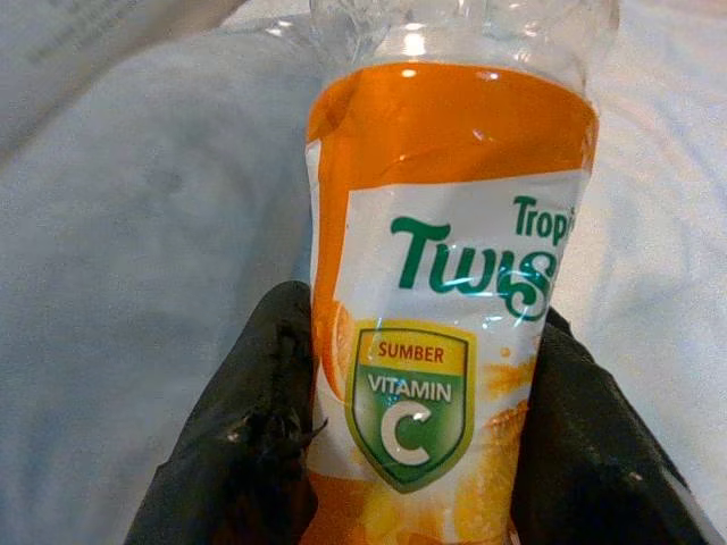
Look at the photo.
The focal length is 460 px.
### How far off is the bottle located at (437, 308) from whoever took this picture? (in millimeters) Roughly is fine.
It's about 61 mm away.

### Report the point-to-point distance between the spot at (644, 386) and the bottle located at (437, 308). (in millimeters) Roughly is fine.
It comes to 182 mm.

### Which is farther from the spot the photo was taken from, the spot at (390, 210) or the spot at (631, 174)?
The spot at (631, 174) is the farther one.

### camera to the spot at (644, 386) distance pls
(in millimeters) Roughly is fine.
I'd estimate 198 mm.

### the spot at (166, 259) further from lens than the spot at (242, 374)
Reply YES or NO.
YES

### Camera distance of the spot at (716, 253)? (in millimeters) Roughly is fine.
Roughly 221 mm.

